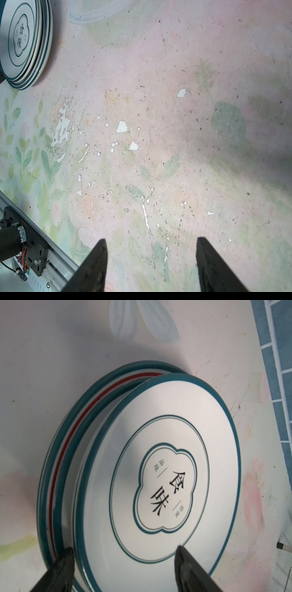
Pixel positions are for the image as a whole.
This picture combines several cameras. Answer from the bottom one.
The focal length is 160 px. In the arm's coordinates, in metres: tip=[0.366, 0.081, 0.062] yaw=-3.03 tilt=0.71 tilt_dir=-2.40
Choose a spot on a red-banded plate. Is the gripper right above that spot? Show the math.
Red-banded plate: pixel (70, 441)
Going straight down, the gripper lands at: (107, 533)
Error right in the image ≈ -0.022 m
Error up in the image ≈ 0.059 m
Image right, in the arm's axes = (cos(yaw), sin(yaw)) = (cos(-3.03), sin(-3.03)) = (-0.994, -0.111)
Image up, in the arm's axes = (-sin(yaw), cos(yaw)) = (0.111, -0.994)
Move = error right × image right + error up × image up = -0.022 × (-0.994, -0.111) + 0.059 × (0.111, -0.994) = (0.028, -0.056) m
Target = tip + move = (0.366, 0.081) + (0.028, -0.056) = (0.394, 0.025) m
Length of the move = √(0.028² + (-0.056)²) = 0.063 m
Lined up (within 0.02 m)? 0.063 ≥ 0.02, so no
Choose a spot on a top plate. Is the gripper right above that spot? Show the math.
Top plate: pixel (161, 477)
Going straight down, the gripper lands at: (107, 533)
Error right in the image ≈ 0.059 m
Error up in the image ≈ 0.029 m
Image right, in the arm's axes = (cos(yaw), sin(yaw)) = (cos(-3.03), sin(-3.03)) = (-0.994, -0.111)
Image up, in the arm's axes = (-sin(yaw), cos(yaw)) = (0.111, -0.994)
Move = error right × image right + error up × image up = 0.059 × (-0.994, -0.111) + 0.029 × (0.111, -0.994) = (-0.055, -0.035) m
Target = tip + move = (0.366, 0.081) + (-0.055, -0.035) = (0.311, 0.046) m
Length of the move = √((-0.055)² + (-0.035)²) = 0.065 m
Lined up (within 0.02 m)? 0.065 ≥ 0.02, so no
